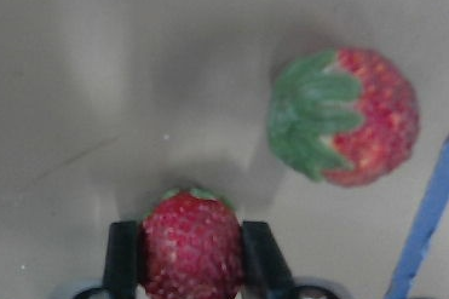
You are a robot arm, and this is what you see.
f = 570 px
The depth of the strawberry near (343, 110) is 11.7cm.
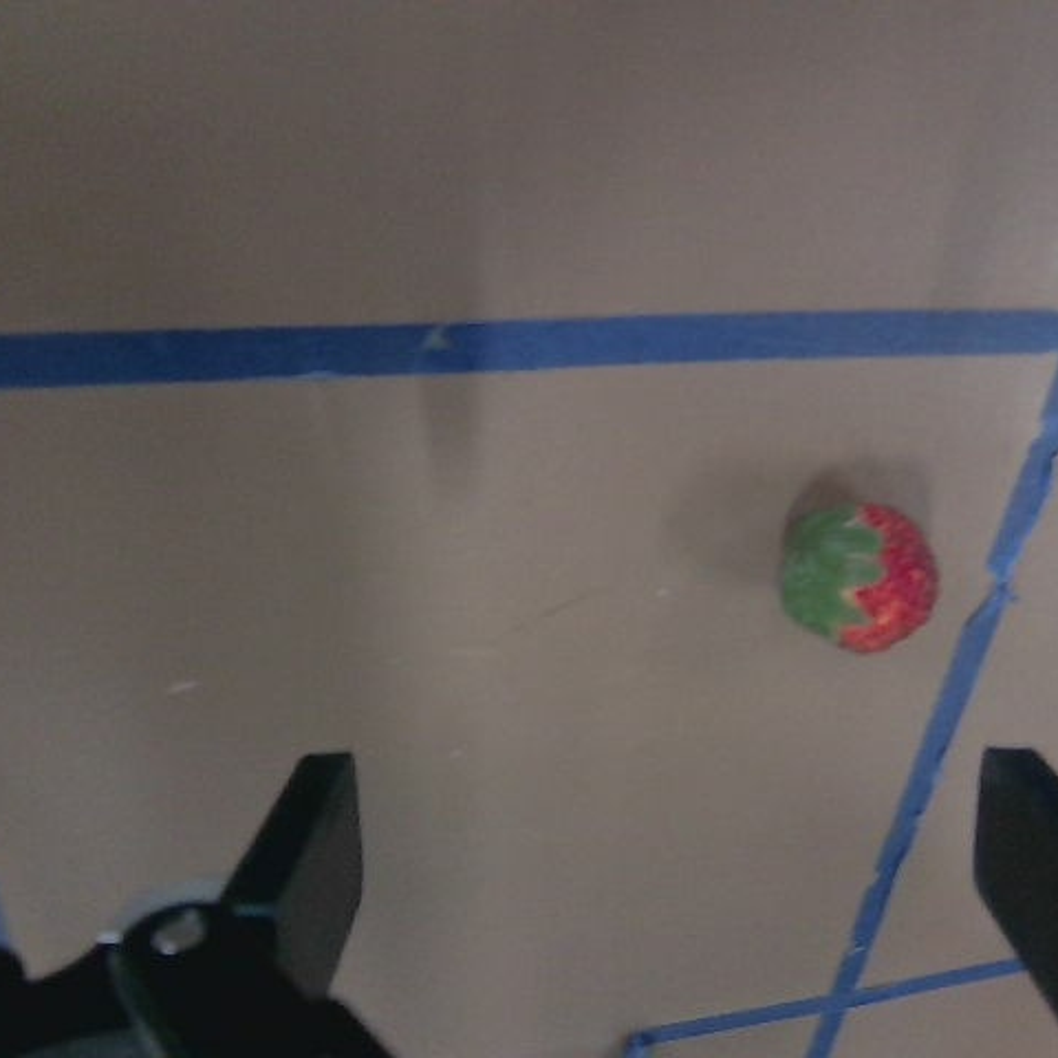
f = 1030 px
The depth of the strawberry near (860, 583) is 20.7cm.
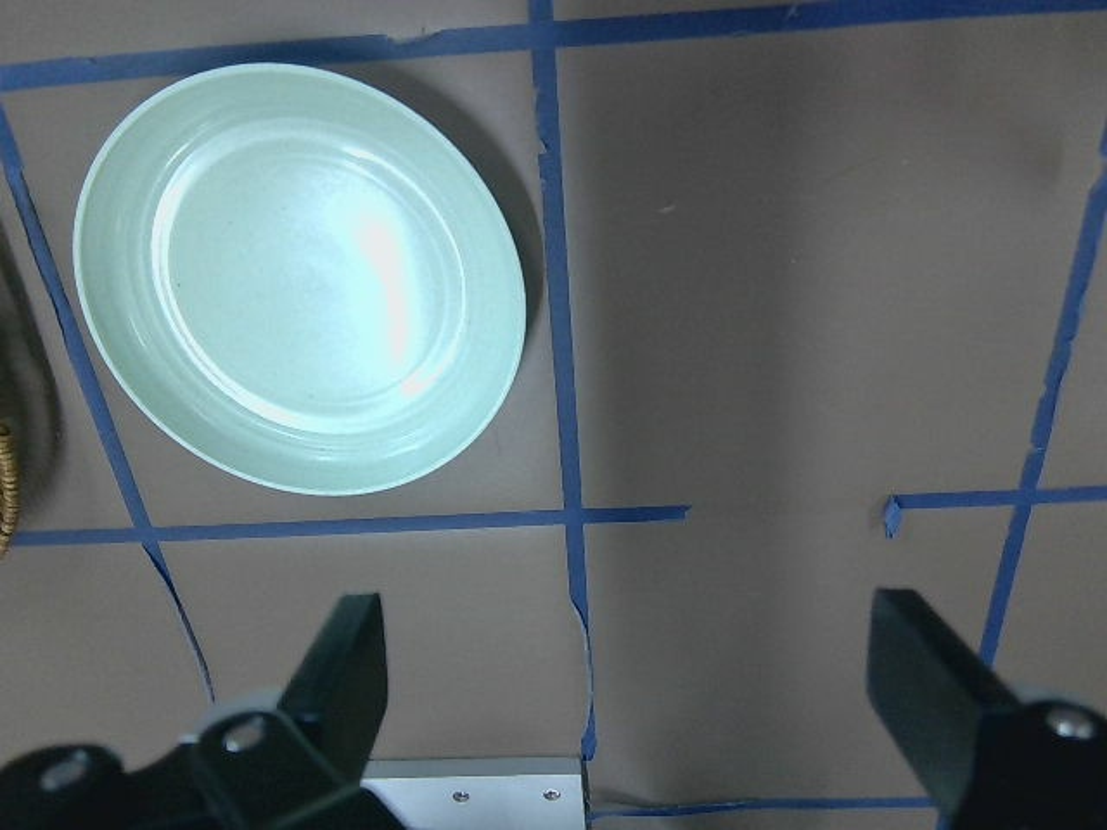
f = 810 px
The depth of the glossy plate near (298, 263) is 36.4cm.
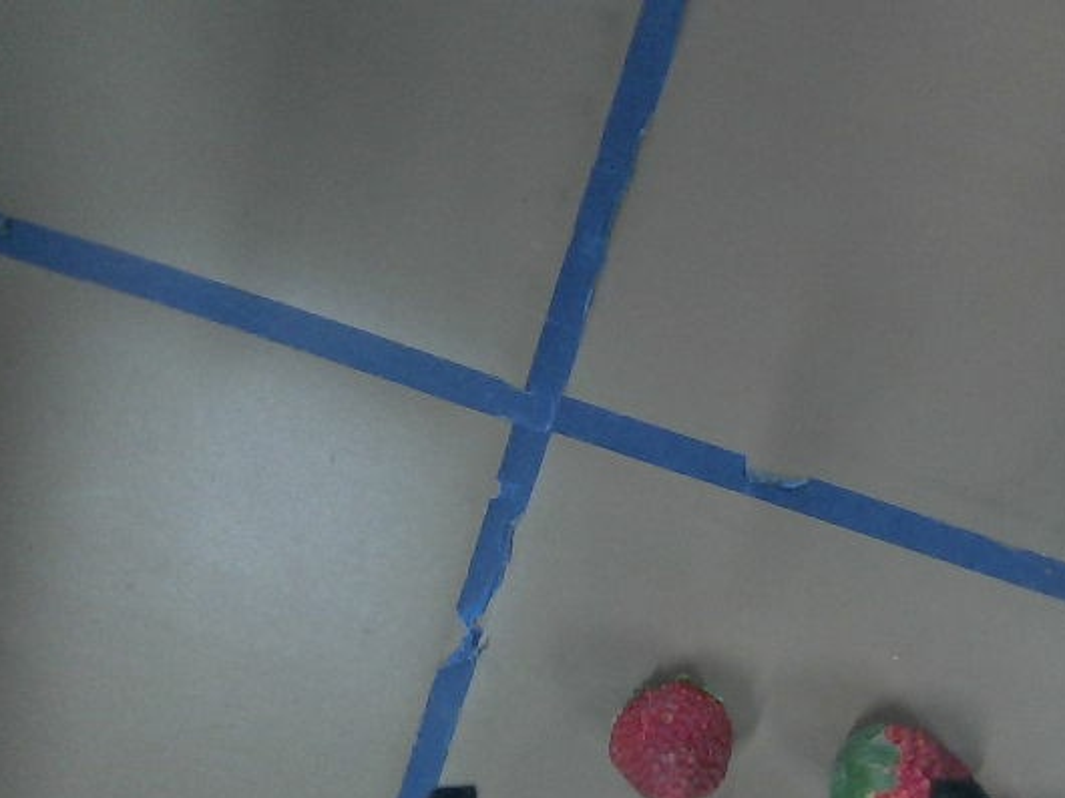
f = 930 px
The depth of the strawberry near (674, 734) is 23.0cm.
